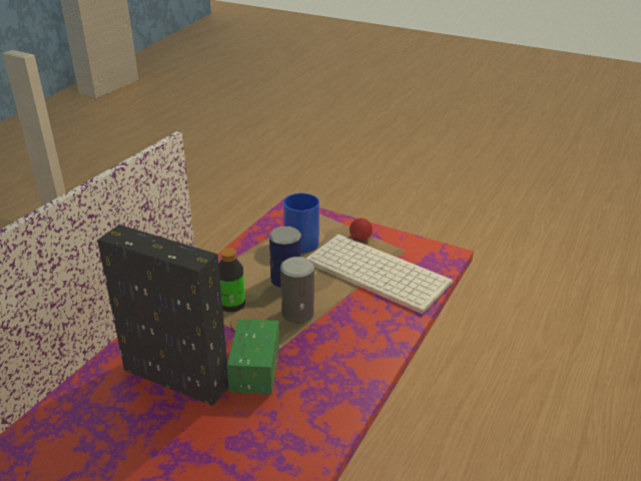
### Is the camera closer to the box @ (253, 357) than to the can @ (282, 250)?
yep

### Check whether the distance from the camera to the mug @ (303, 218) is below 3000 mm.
yep

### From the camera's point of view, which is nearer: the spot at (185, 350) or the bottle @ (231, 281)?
the spot at (185, 350)

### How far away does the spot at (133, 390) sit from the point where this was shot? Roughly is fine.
1147 mm

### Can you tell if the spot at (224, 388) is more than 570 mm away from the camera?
yep

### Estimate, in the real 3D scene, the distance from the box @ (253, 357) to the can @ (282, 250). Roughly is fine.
282 mm

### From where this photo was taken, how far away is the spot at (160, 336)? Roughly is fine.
1084 mm

